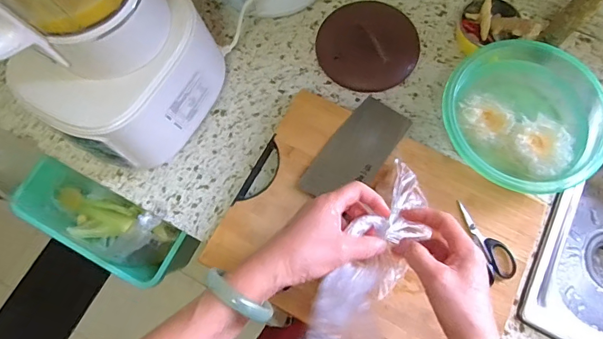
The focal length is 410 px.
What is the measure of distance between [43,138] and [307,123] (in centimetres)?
41.4

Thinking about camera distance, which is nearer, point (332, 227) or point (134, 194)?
point (332, 227)

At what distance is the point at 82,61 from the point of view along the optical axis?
49.8 centimetres

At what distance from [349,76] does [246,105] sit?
0.174m

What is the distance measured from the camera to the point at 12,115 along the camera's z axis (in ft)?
2.278

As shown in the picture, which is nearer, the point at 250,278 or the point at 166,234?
the point at 250,278

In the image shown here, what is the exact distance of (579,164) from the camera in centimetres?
53.9

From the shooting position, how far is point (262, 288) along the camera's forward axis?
35.3 cm

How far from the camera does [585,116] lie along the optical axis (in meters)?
0.574

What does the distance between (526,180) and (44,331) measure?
1499 mm

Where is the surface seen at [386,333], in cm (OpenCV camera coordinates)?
(11.1, 20.9, 54.1)

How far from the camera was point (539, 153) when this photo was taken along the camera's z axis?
0.547 m

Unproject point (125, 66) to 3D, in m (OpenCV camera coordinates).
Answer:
(-0.216, -0.130, 0.522)

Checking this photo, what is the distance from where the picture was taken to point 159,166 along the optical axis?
0.644m

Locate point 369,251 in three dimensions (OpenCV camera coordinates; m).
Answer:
(0.065, 0.077, 0.395)

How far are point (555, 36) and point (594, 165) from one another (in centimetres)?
19.8

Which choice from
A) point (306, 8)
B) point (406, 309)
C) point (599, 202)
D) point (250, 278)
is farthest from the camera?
point (599, 202)

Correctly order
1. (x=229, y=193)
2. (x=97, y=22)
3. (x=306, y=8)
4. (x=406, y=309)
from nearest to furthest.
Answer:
(x=97, y=22) < (x=406, y=309) < (x=229, y=193) < (x=306, y=8)

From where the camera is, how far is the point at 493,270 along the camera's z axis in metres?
0.539

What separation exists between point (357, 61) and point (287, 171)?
0.212m

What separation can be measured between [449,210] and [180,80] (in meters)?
0.402

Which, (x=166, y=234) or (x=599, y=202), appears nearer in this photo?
(x=166, y=234)

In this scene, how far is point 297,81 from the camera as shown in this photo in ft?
2.191
